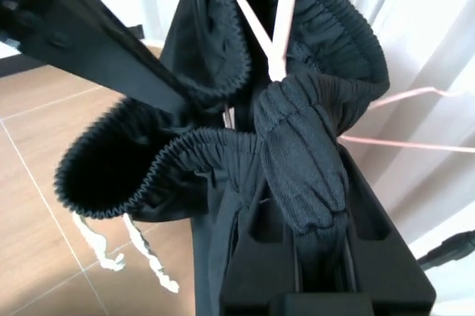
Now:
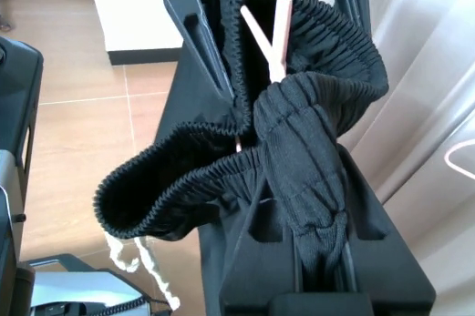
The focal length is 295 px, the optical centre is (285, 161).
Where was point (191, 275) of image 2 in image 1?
[146, 289]
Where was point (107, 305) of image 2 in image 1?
out of view
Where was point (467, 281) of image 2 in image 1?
[400, 207]
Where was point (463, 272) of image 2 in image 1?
[395, 200]
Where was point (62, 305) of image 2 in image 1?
out of view
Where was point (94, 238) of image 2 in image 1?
[15, 292]
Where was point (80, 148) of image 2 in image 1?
out of view
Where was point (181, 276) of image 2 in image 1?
[135, 294]
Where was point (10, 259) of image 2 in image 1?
out of view
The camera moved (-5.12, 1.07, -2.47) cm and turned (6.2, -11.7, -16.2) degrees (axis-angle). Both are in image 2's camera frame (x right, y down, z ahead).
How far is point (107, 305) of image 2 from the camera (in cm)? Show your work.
In image 1: out of view, so can't triangulate
Estimated depth ≈ 79.0 cm
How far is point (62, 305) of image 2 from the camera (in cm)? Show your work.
In image 1: out of view, so can't triangulate
Estimated depth ≈ 76.4 cm
